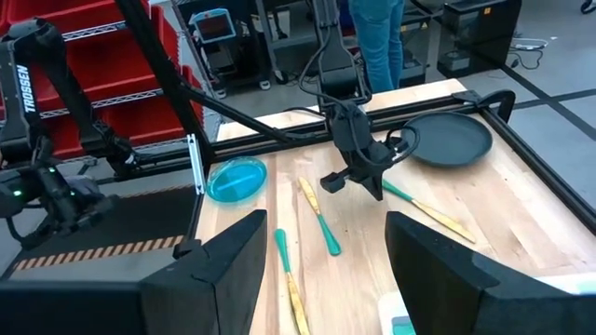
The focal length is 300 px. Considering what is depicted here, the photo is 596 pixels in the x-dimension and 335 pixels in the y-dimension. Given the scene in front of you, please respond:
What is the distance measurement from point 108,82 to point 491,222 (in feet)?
6.30

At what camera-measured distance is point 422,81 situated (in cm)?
265.5

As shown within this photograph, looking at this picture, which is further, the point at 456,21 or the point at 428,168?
the point at 456,21

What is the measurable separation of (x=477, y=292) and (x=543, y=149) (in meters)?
2.27

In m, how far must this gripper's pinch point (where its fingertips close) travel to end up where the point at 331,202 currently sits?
0.56

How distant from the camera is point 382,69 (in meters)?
1.78

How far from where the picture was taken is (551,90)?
2.22m

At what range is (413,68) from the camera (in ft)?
8.74

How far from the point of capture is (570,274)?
462mm

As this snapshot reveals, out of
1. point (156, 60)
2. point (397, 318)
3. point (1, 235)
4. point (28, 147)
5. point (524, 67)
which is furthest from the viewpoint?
point (524, 67)

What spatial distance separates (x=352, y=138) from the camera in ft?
1.58

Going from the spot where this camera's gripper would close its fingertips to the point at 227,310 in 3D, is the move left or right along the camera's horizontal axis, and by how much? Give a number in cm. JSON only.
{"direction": "left", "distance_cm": 2.6}

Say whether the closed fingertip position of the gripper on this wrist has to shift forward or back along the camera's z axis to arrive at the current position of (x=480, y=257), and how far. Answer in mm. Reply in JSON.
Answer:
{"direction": "back", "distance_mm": 37}

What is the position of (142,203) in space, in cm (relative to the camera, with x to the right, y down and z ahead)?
(-114.6, 25.3, 219.6)

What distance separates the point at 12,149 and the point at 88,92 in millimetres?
1415

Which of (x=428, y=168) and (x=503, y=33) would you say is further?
(x=503, y=33)

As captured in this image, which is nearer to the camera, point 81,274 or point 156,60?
point 156,60

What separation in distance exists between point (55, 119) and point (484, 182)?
2.51 metres

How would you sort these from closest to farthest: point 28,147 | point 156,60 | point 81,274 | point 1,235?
1. point 28,147
2. point 156,60
3. point 81,274
4. point 1,235

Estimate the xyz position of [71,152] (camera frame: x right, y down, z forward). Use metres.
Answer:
(-1.519, -0.110, 1.990)

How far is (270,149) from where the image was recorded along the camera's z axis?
83.3 cm

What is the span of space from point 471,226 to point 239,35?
2943 mm

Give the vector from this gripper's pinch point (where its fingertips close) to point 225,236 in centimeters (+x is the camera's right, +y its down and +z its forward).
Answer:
(-3.0, -0.1, -3.0)

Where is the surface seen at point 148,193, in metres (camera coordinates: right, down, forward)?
(-1.144, 0.184, 2.275)

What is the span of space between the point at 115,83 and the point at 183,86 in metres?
1.27

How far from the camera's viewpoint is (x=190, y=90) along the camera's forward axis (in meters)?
0.70

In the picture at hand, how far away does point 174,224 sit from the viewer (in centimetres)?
197.6
